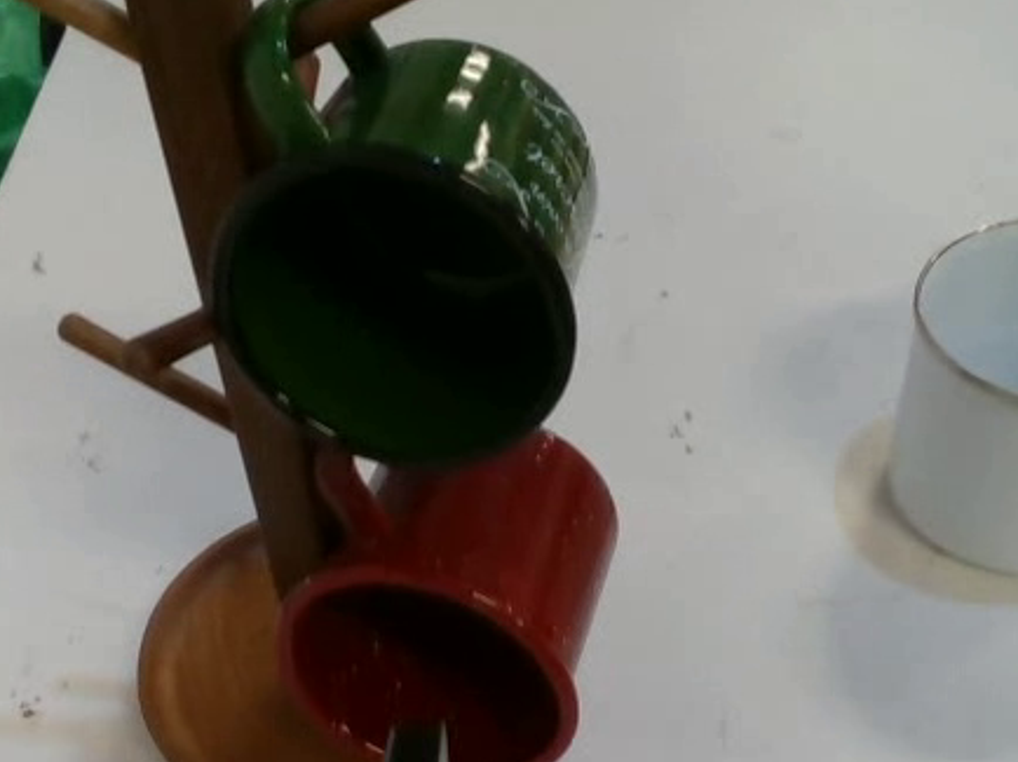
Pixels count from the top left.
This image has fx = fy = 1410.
> Splitting the image down the middle and listing items per half, on which half's list, left or right, does the wooden mug tree appear?
A. right B. left
B
> If this photo were mirrored left-to-right, would the wooden mug tree appear on the left or right of the red mug at pixel [463, 542]?
A. right B. left
A
